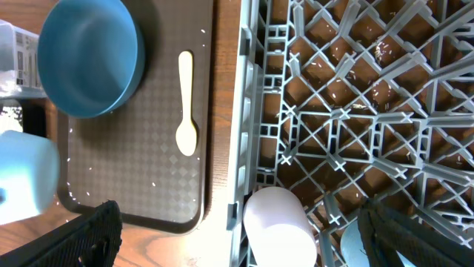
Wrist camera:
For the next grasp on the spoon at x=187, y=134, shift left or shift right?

Left

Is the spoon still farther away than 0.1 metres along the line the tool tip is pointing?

Yes

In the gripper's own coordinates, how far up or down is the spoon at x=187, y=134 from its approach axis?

Down by 0.087 metres

